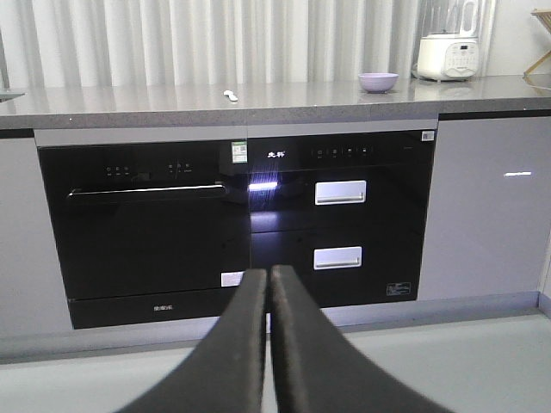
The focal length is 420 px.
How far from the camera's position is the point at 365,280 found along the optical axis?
1471mm

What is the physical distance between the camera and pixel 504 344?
1.456 metres

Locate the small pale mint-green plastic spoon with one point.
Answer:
(231, 95)

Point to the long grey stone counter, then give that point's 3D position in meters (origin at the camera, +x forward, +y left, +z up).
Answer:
[284,107], at (1.221, -0.052, 0.231)

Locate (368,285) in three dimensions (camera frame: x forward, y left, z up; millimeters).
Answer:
(1479, -354, -339)

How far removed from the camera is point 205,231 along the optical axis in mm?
1324

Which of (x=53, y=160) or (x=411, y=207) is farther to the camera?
(x=411, y=207)

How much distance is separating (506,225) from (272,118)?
0.895 metres

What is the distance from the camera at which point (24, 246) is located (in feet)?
4.142

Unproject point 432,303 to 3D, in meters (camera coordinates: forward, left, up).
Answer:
(1.545, -0.598, -0.418)

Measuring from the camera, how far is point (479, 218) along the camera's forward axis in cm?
143.5

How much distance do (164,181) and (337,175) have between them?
52.3cm

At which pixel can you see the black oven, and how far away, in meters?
(142, 233), 1.296 meters

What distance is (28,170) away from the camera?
3.895 feet

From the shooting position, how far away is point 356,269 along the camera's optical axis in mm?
1451

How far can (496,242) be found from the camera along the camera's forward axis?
1.478m

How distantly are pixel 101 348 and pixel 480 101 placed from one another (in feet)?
4.732

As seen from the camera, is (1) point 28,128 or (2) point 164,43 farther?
(2) point 164,43

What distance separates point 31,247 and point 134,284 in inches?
12.53

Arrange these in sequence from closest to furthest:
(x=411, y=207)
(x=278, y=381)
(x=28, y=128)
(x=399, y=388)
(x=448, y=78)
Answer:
(x=399, y=388), (x=278, y=381), (x=28, y=128), (x=411, y=207), (x=448, y=78)
